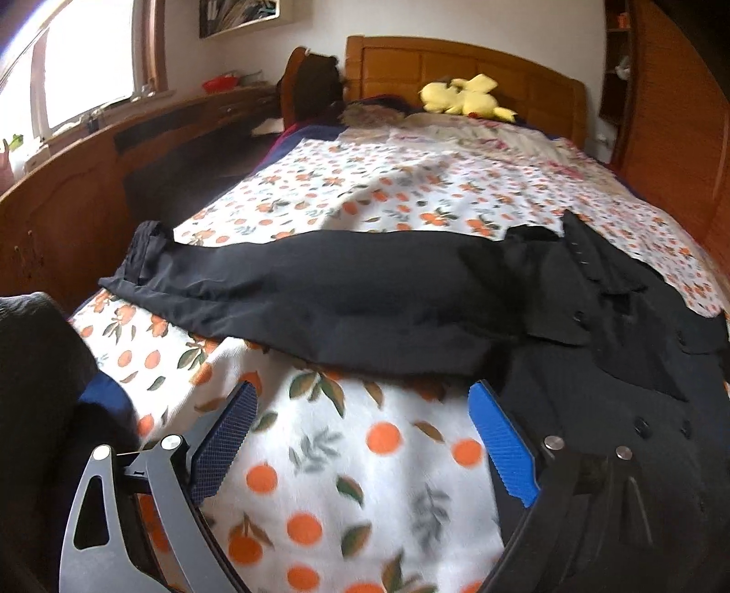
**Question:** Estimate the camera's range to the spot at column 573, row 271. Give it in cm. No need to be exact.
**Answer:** Close to 27 cm.

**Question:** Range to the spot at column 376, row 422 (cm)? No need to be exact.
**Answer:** The depth is 17 cm.

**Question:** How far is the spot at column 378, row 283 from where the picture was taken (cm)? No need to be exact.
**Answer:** The spot at column 378, row 283 sits about 21 cm away.

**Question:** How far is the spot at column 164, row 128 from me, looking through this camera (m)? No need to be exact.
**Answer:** Somewhere near 0.68 m.

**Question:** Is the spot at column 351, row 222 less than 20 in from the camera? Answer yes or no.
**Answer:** yes

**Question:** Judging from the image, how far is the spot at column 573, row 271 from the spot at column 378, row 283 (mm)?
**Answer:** Roughly 254 mm in a straight line.

